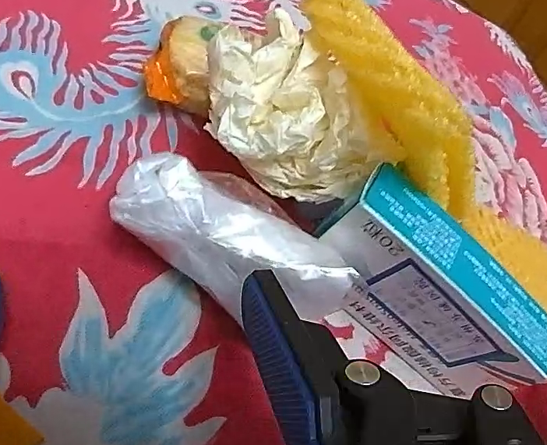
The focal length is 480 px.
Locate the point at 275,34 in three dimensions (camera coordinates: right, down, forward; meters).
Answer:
(0.003, -0.059, 0.146)

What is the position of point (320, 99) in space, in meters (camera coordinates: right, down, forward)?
(0.015, -0.036, 0.141)

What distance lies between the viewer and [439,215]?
0.447ft

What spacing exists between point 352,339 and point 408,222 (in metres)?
0.055

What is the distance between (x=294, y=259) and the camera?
13.3 centimetres

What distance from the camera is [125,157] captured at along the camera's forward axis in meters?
0.160

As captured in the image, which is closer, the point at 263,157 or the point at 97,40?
the point at 263,157

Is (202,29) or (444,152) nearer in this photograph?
(444,152)

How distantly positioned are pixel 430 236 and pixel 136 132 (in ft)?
0.354

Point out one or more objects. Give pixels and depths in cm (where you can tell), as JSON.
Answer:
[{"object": "teal-edged carton", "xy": [442, 283], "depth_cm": 13.0}, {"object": "clear plastic wrap", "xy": [217, 236]}]

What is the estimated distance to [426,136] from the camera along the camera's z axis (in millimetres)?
124

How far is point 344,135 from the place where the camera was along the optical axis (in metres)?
0.140

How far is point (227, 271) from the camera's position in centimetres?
13.1

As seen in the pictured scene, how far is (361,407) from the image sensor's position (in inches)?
3.13

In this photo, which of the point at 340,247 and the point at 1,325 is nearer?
the point at 1,325

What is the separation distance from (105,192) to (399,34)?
23.7 centimetres

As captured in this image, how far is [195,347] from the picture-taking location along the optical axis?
0.458 feet

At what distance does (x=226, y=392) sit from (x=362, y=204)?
66 mm
